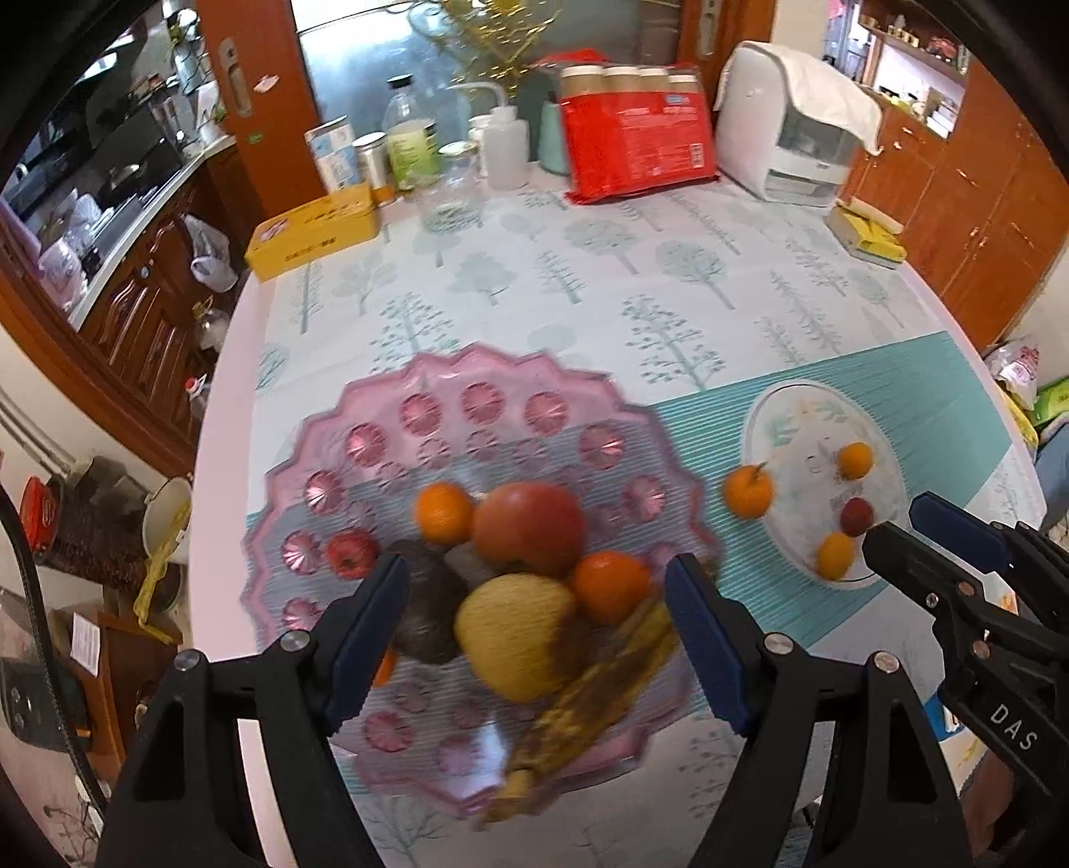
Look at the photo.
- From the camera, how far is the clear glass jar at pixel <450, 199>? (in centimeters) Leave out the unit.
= 41.7
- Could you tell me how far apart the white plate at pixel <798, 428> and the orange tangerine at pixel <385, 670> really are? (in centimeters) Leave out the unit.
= 36.8
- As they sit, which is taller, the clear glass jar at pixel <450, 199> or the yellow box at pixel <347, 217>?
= clear glass jar
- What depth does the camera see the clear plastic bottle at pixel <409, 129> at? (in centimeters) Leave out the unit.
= 40.1
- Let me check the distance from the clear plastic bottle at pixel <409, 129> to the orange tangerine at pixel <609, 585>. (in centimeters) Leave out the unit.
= 57.1
